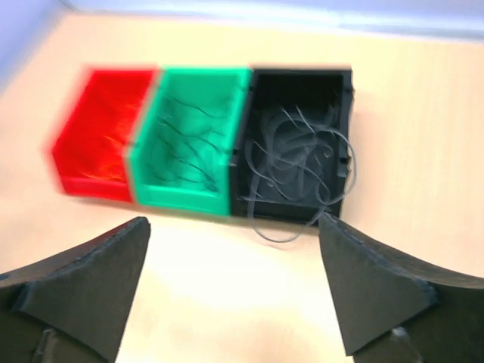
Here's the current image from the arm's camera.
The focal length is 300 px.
- length of the green plastic bin at [180, 154]: 18.6 centimetres
- the black plastic bin at [277, 91] distance from lens: 39.1 centimetres
- depth to the red plastic bin at [94, 138]: 42.1 centimetres
